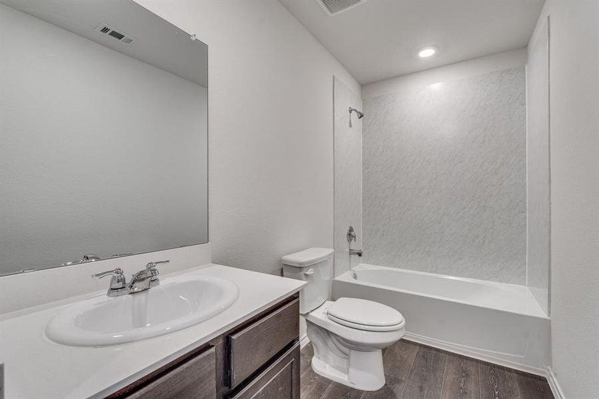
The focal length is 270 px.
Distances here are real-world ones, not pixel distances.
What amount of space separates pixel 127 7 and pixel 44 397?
4.24ft

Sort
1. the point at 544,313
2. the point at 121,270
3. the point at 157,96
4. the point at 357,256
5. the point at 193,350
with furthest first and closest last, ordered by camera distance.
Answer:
the point at 357,256
the point at 544,313
the point at 157,96
the point at 121,270
the point at 193,350

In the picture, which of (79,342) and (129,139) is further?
(129,139)

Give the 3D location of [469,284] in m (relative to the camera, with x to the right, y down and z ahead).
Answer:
(1.62, 0.81, 2.62)

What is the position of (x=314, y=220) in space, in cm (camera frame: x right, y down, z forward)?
(13, 18, 232)

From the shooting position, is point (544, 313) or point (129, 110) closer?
point (129, 110)

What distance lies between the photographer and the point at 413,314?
7.55 feet

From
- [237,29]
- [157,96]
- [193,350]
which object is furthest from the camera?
[237,29]

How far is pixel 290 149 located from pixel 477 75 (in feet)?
6.94

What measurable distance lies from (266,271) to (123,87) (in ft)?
4.01

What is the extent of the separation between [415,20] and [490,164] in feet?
4.93

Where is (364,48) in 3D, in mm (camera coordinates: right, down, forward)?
(594, -1380, 2500)

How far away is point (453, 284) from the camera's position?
2.69 m

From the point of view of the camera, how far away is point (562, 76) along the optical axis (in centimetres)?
153

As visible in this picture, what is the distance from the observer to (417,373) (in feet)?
6.19

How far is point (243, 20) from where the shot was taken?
5.31ft

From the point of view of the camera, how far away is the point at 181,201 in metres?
1.28

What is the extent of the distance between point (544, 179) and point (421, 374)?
1606 mm

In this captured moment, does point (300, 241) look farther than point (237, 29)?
Yes

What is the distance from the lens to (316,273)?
1.95 meters

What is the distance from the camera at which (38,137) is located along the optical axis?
2.82ft

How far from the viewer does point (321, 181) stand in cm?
243

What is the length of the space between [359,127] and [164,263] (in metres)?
2.67
